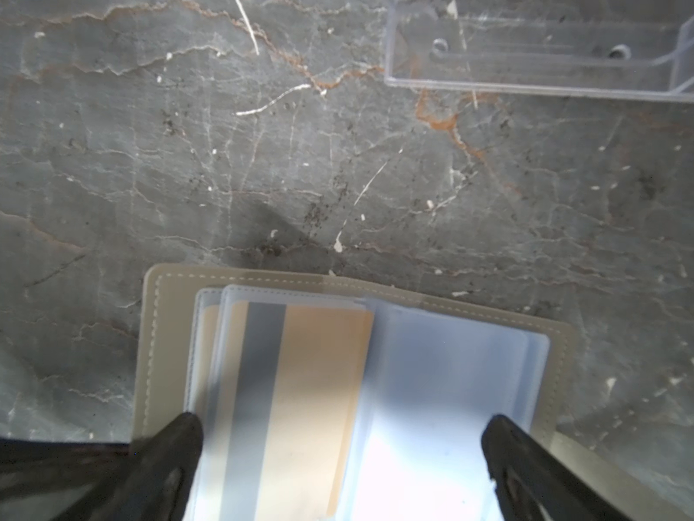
### Pixel x=184, y=382 or pixel x=382, y=264: which one is farther away from the camera?
Pixel x=382, y=264 is the farther one.

### What's the z-distance of pixel x=510, y=167 from the camera in millimeters?
I'd say 111 millimeters.

### How much distance separates the camera from pixel x=78, y=124 in millimeters?
129 millimeters, roughly.

